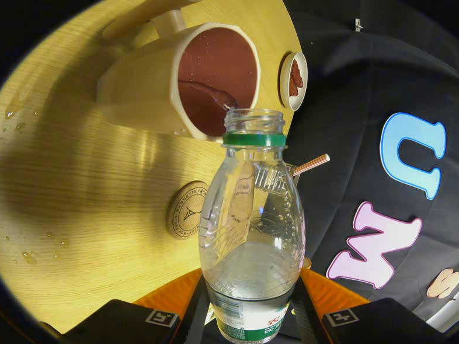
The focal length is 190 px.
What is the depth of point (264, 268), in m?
0.09
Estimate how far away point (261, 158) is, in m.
0.09
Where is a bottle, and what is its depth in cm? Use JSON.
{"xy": [251, 225], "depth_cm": 9.0}
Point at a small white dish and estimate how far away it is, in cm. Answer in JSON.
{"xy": [296, 99], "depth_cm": 51.4}
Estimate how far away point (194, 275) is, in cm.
11.9
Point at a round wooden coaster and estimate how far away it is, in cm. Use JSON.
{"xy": [184, 209], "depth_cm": 22.6}
